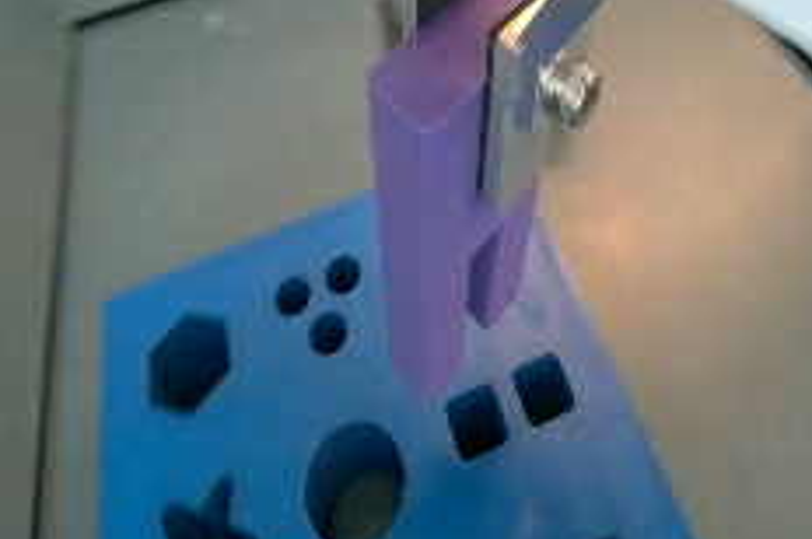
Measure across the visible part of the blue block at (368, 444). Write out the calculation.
True size ~ 24.3 cm
Opposite edges: (103, 444), (645, 444)
Size in pixels = 645 - 103 = 542 px
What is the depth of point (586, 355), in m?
0.26
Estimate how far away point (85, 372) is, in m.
0.32
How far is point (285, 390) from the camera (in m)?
0.26
